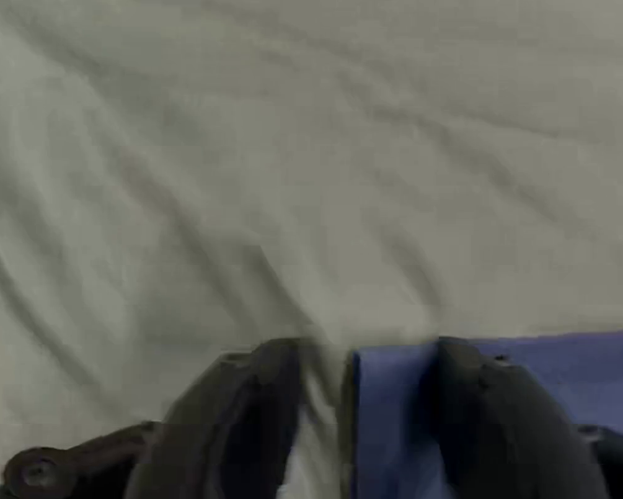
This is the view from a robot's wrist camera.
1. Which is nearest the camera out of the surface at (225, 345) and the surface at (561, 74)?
the surface at (225, 345)
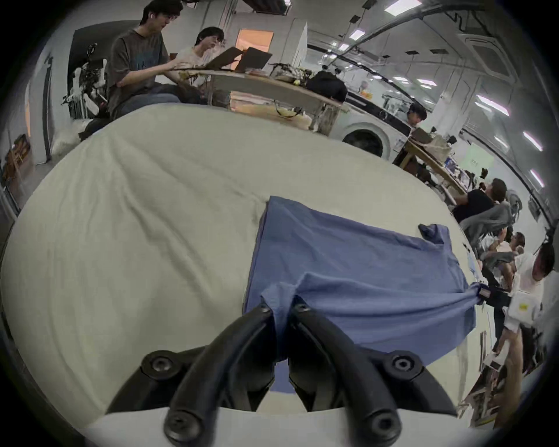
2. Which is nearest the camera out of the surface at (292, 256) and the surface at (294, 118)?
the surface at (292, 256)
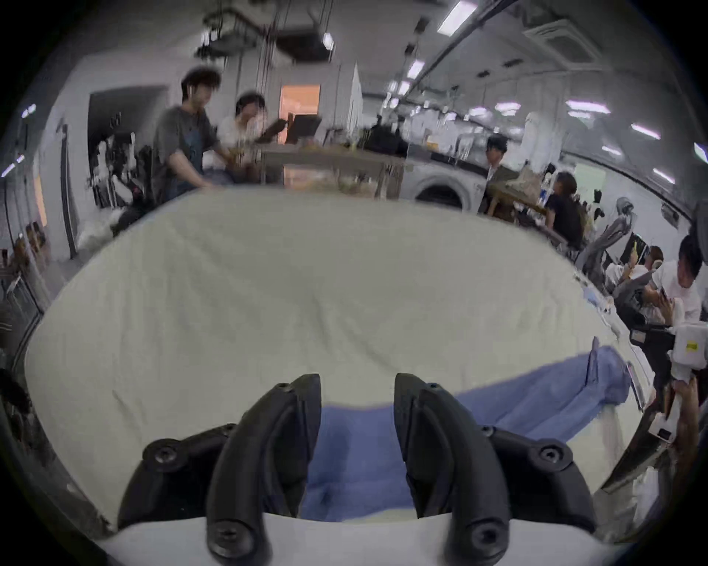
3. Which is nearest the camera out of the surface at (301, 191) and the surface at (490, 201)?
the surface at (301, 191)
